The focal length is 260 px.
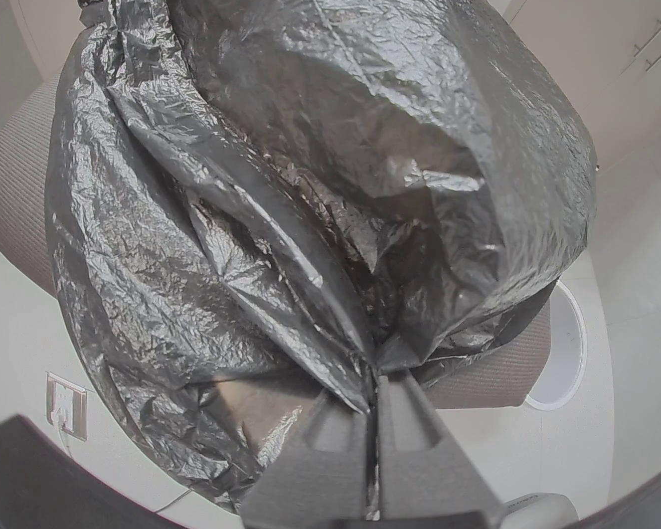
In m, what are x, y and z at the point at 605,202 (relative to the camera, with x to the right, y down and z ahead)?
(1.069, -0.195, 0.647)

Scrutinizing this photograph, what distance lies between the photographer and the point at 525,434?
0.516 m

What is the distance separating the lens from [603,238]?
676mm

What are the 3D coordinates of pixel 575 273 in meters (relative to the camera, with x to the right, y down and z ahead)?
(0.889, 0.075, 0.705)

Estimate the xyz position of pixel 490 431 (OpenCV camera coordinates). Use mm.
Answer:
(365, 423, 510)

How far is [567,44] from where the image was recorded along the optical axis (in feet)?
0.924

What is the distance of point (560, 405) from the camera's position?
0.292 metres

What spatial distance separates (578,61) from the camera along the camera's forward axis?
30.7 centimetres

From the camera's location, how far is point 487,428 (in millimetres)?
511

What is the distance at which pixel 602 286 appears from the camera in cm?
68.8

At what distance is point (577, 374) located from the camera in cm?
32.1

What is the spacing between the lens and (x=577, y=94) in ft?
1.282
